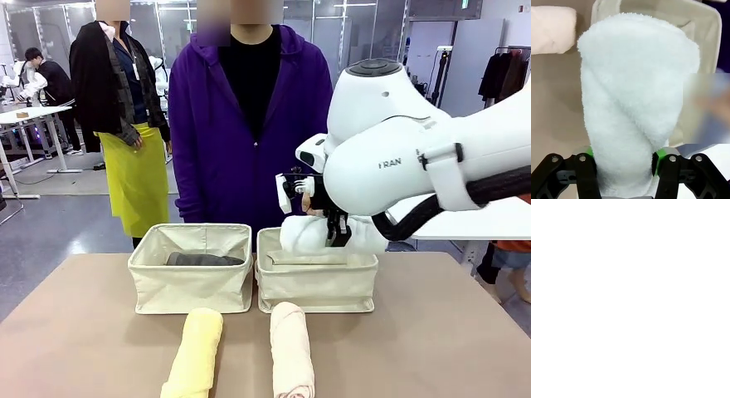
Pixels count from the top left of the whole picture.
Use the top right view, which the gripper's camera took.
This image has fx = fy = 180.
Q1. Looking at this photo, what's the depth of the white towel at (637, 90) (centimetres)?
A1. Roughly 9.2 cm.

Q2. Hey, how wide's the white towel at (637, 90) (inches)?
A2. Roughly 2.3 in.

